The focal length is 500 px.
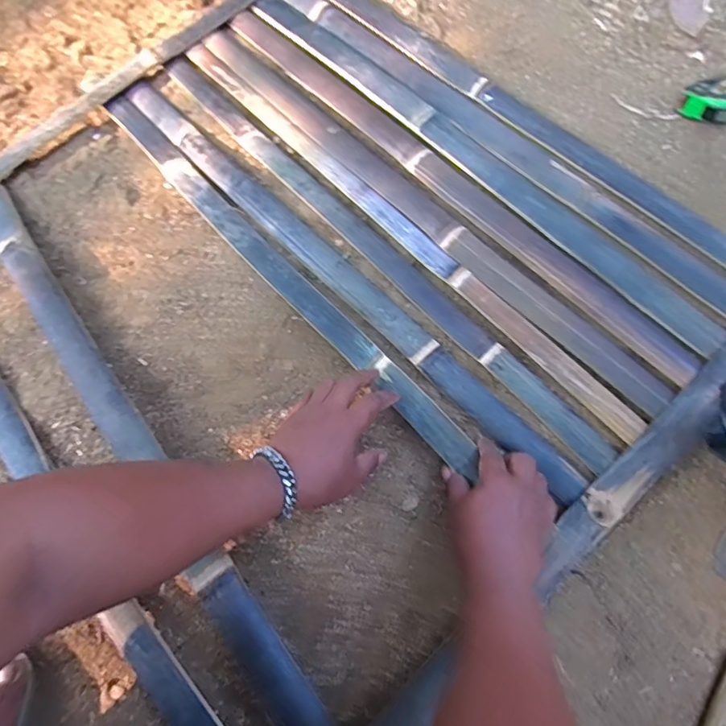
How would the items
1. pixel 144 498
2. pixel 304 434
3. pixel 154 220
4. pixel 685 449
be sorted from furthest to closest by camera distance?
1. pixel 154 220
2. pixel 685 449
3. pixel 304 434
4. pixel 144 498

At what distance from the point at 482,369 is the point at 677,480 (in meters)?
0.234

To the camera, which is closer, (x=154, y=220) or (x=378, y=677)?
(x=378, y=677)

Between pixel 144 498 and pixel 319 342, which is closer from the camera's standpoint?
pixel 144 498

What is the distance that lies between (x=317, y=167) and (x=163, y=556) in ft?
1.748

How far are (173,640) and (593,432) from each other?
19.29 inches

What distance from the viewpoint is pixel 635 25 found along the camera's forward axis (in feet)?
2.430

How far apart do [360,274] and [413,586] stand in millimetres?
362

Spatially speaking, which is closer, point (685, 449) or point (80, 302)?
point (685, 449)

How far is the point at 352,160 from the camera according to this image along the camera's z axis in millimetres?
669

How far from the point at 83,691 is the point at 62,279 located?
0.477 metres

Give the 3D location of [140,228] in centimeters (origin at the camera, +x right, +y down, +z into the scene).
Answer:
(-30.2, -18.2, 67.3)

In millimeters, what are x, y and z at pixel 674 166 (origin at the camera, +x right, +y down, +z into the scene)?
(419, -265, 667)

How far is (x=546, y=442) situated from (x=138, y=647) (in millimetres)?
464

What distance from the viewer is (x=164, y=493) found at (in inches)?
12.33

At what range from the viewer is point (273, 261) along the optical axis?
616mm

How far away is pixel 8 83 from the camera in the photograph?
0.780 m

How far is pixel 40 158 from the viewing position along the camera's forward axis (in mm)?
711

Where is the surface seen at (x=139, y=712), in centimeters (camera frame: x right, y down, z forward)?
(-21.7, 34.0, 48.2)

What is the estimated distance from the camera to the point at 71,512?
26.3 centimetres

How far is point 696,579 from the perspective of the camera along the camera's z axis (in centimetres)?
49.2

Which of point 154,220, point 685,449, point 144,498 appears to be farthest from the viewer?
point 154,220

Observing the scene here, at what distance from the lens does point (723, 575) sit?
0.490 metres
